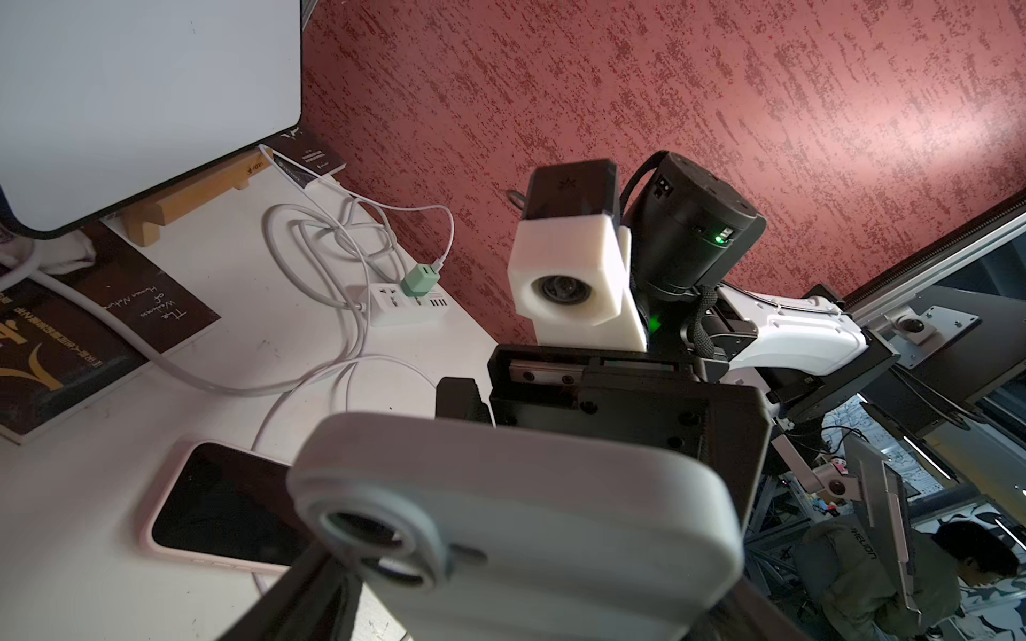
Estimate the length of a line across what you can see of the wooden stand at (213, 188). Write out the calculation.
Physical size ≈ 16.7 cm
Edge pixels: (126, 232), (268, 161)
Size in the image = √((268 - 126)² + (232 - 161)²) = 159 px
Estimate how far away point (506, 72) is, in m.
0.60
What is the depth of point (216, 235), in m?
0.40
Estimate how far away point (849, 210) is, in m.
0.61
